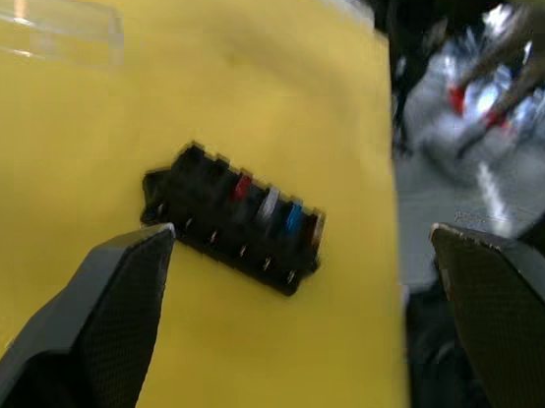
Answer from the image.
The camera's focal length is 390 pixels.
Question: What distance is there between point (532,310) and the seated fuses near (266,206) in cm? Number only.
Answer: 15.3

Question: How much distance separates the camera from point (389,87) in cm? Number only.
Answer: 52.1

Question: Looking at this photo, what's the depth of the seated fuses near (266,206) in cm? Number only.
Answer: 20.9

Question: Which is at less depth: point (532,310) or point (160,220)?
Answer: point (532,310)

